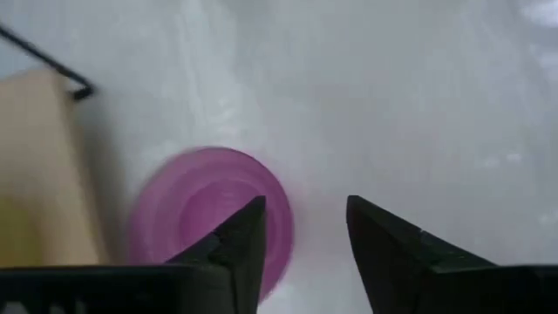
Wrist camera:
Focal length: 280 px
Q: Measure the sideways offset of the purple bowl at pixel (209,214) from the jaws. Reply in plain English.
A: Probably 7.3 centimeters left.
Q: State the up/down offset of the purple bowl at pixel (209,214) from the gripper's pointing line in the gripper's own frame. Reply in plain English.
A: Just 7.2 centimeters down.
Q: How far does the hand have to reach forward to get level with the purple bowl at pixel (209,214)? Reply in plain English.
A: It's 11.7 centimeters.
